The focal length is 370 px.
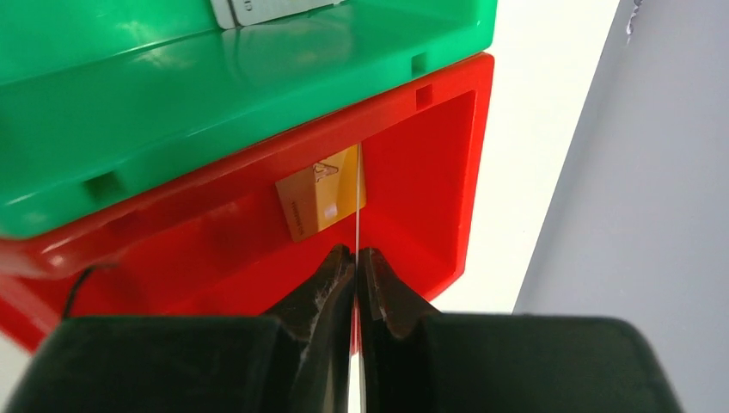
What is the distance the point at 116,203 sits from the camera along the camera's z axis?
0.277 feet

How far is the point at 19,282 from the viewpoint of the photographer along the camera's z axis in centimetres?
10.4

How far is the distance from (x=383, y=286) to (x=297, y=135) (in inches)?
1.86

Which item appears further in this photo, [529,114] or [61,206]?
[529,114]

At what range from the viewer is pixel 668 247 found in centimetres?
38.8

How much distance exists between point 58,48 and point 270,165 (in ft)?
0.295

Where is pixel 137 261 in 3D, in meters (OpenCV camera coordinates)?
(-0.105, 0.027, 0.172)

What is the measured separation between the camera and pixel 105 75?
119 mm

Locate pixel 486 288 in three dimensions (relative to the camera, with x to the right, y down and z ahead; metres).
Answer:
(0.160, 0.107, 0.475)

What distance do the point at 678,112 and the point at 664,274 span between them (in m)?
0.175

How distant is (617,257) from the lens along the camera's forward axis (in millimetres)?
438

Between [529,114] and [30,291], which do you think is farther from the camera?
[529,114]

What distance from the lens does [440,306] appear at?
0.409 metres

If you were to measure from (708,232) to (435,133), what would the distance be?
14.31 inches

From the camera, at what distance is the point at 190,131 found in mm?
87

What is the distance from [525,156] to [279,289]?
277 millimetres

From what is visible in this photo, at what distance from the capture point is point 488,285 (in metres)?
0.473

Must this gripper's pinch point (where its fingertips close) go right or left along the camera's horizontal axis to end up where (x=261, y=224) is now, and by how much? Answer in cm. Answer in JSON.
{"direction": "left", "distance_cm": 5.2}

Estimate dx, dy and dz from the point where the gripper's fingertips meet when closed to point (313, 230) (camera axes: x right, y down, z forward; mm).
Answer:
(-27, -3, 77)

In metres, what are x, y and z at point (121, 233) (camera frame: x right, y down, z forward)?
(-0.056, 0.007, 0.085)

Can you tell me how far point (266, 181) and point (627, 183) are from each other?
0.438 meters

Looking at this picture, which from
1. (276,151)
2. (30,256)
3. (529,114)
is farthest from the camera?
(529,114)

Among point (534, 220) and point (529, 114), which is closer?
point (529, 114)

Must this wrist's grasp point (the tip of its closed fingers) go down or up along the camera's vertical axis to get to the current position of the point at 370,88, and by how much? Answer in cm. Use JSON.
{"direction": "up", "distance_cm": 5.3}

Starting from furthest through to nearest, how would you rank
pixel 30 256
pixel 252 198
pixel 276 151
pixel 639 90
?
pixel 639 90
pixel 252 198
pixel 276 151
pixel 30 256

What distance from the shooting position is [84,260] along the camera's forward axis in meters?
0.083

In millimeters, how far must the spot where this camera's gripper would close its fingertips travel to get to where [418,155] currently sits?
58
